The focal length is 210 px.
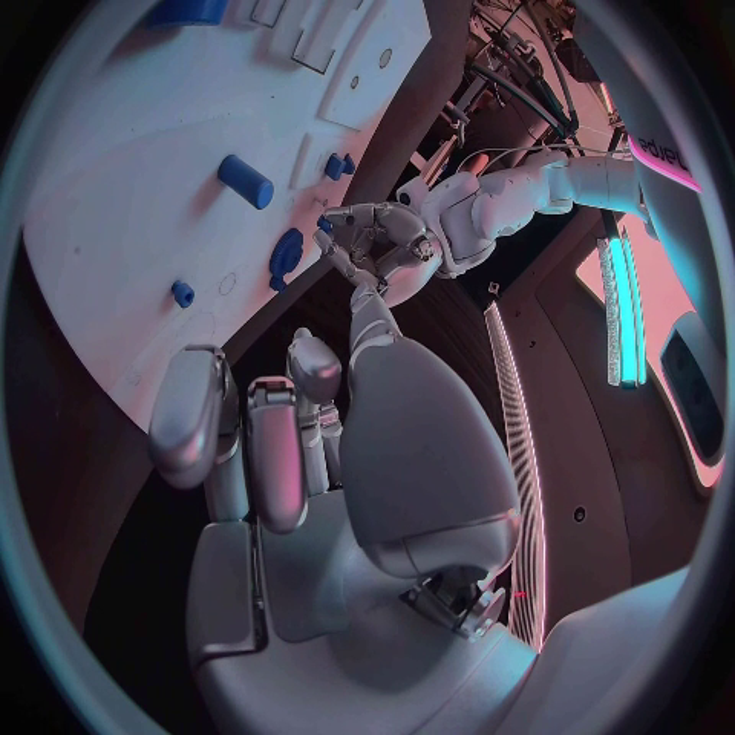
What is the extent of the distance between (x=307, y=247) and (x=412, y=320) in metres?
1.131

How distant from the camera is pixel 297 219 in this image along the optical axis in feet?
0.802

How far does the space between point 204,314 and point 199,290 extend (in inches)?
1.27

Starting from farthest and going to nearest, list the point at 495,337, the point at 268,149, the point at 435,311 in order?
1. the point at 495,337
2. the point at 435,311
3. the point at 268,149

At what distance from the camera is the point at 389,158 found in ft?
1.313

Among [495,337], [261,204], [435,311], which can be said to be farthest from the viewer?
[495,337]

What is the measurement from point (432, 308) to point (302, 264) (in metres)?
1.438

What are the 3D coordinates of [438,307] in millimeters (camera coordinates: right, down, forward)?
(666, -407, 1684)

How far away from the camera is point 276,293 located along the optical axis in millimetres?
325

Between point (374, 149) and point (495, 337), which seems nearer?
point (374, 149)

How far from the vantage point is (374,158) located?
0.332 meters

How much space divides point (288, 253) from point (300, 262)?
102 mm

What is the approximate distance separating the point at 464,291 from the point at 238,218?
2.690m

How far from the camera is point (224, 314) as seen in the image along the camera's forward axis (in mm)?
207

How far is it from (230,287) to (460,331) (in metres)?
1.892

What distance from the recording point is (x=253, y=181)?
0.091m

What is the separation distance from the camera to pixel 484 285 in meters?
2.385

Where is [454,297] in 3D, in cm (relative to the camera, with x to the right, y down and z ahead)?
(98.4, -57.9, 202.5)

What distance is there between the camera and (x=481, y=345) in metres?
1.946

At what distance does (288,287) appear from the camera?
381mm

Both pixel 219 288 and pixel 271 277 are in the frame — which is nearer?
pixel 219 288

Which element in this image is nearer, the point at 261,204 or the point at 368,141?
the point at 261,204

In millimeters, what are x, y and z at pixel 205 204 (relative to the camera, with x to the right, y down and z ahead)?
(-102, -85, 97)
